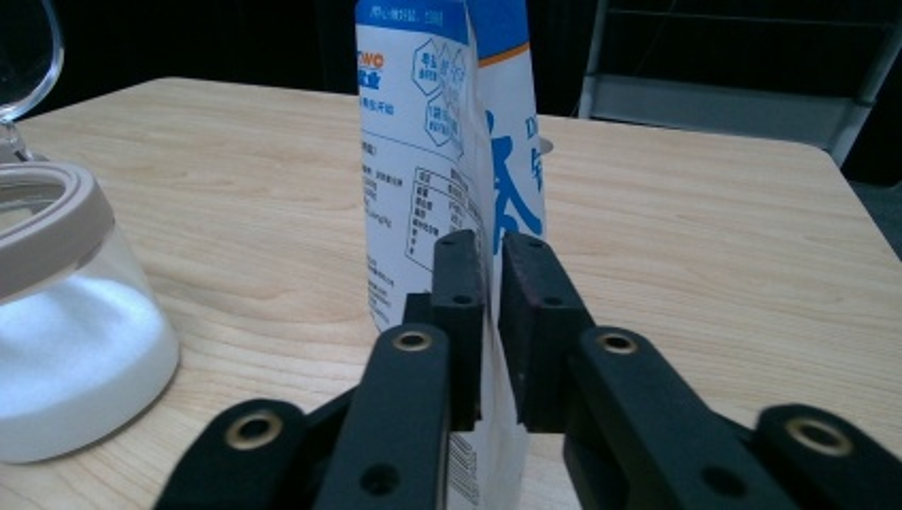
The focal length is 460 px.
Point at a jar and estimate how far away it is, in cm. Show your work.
Pixel: (88, 345)
Edges: (89, 175), (89, 443)
Size in pixels = 443 - 175 = 268 px
Actual size ~ 10.4 cm
Distance = focal length * actual size / size in pixels = 460 * 10.4 / 268 = 17.9 cm
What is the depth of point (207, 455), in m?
0.052
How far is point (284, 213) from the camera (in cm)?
33.1
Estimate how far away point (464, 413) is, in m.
0.079
